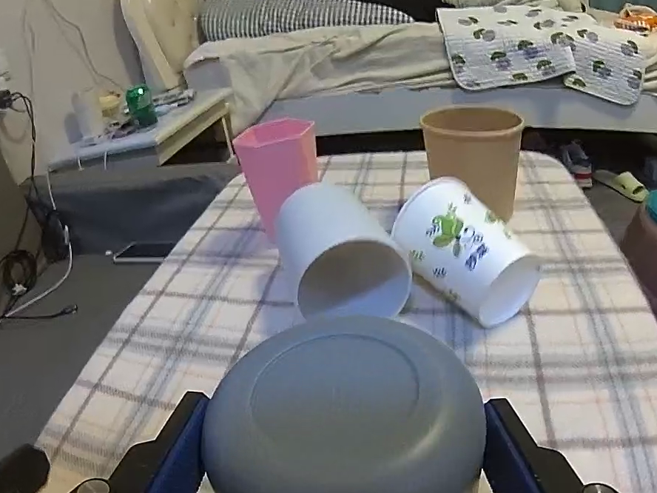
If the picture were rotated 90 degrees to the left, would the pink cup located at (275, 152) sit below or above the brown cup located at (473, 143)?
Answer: below
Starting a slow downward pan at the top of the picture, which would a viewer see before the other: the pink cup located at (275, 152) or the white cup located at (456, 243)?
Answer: the pink cup
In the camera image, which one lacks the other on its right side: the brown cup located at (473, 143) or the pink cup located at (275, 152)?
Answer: the brown cup
